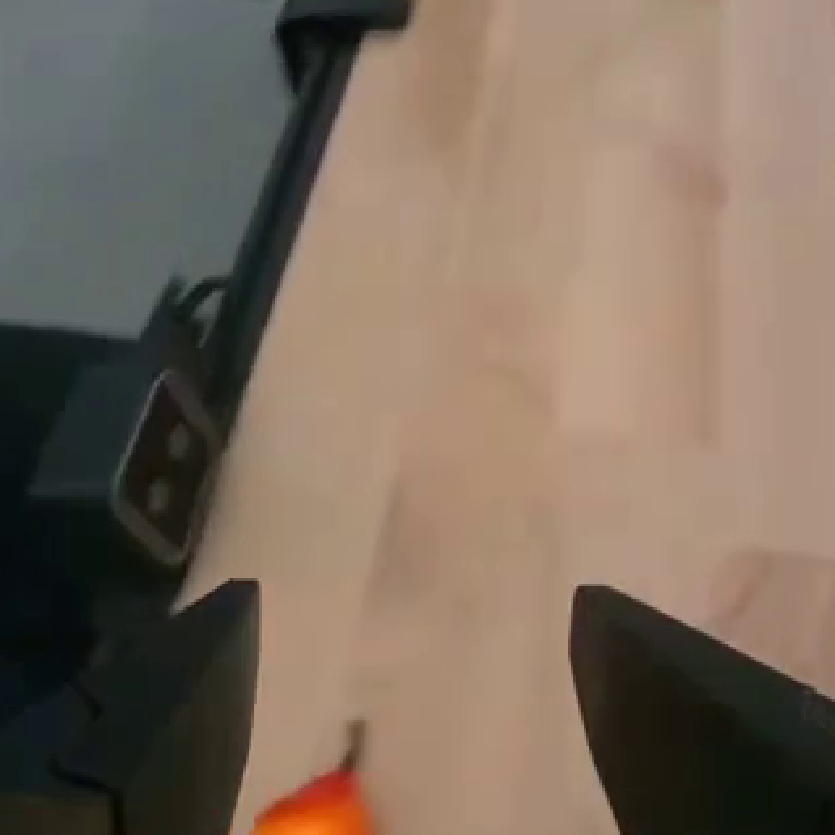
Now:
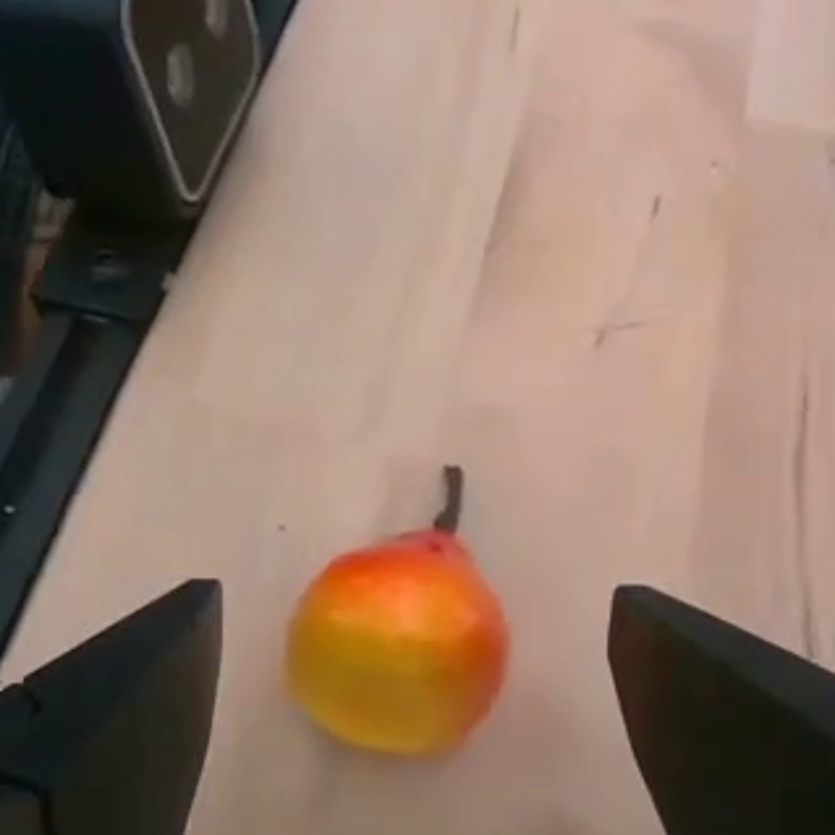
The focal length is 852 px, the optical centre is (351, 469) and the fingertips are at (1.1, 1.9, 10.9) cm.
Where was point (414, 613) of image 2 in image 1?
out of view
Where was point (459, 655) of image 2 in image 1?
out of view
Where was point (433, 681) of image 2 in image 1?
out of view
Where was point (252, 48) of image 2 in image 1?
[209, 446]
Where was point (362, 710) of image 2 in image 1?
out of view
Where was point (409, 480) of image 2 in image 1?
[327, 733]
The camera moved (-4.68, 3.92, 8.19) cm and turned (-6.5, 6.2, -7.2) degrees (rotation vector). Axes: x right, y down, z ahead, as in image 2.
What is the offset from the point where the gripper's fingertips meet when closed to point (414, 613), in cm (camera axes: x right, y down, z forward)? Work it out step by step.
Same point in image 1: out of view, so can't triangulate
Depth by eye ≈ 11.2 cm
Right of the camera = (x - centre x) * depth / focal length = (414 - 351) * 11.2 / 852 = 0.8 cm
Down from the camera = (y - centre y) * depth / focal length = (613 - 469) * 11.2 / 852 = 1.9 cm
Offset = (right, down, depth) - fingertips = (0.8, 1.9, 11.2) - (1.1, 1.9, 10.9) = (-0.3, 0.0, 0.3) cm
Between the fingers? yes
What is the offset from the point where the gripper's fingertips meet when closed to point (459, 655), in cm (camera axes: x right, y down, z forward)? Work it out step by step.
Same point in image 1: out of view, so can't triangulate
Depth by eye ≈ 11.3 cm
Right of the camera = (x - centre x) * depth / focal length = (459 - 351) * 11.3 / 852 = 1.4 cm
Down from the camera = (y - centre y) * depth / focal length = (655 - 469) * 11.3 / 852 = 2.5 cm
Offset = (right, down, depth) - fingertips = (1.4, 2.5, 11.3) - (1.1, 1.9, 10.9) = (0.3, 0.6, 0.4) cm
Between the fingers? yes
